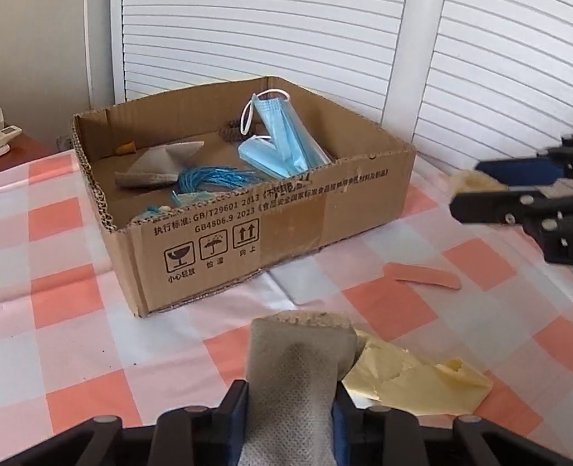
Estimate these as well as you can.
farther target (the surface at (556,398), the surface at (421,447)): surface at (556,398)
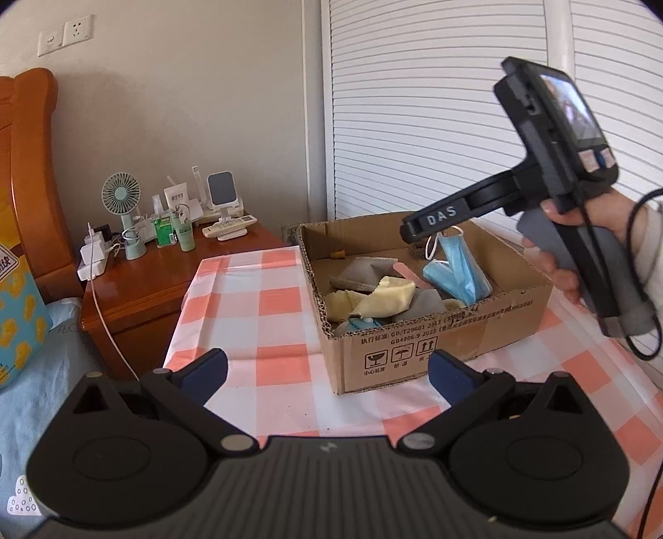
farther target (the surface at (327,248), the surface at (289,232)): surface at (289,232)
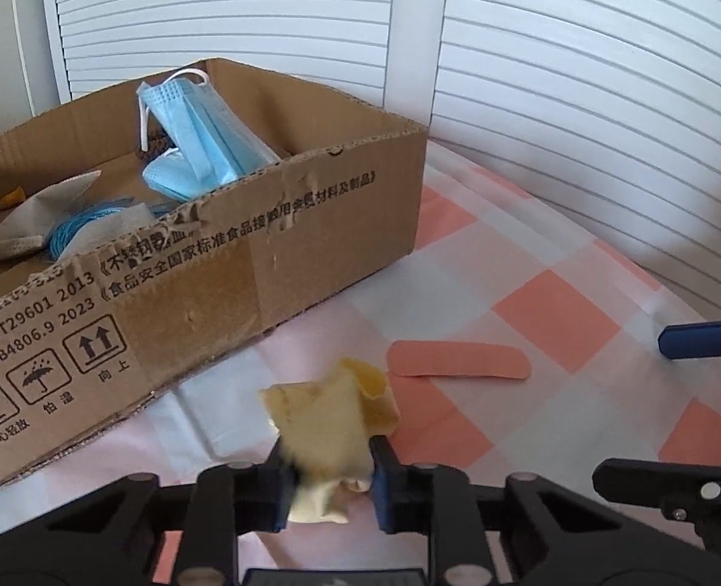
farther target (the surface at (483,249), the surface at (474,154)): surface at (474,154)
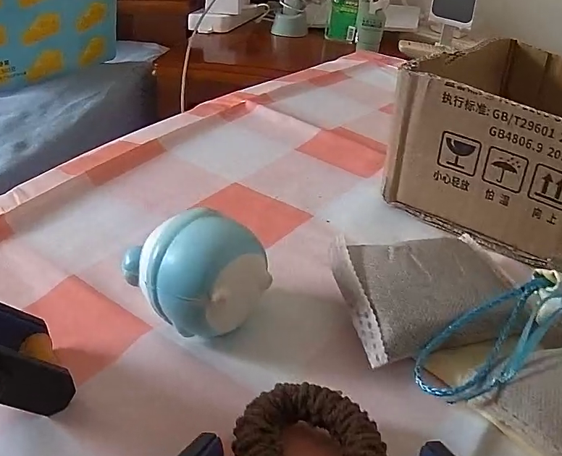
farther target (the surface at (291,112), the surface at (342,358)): surface at (291,112)
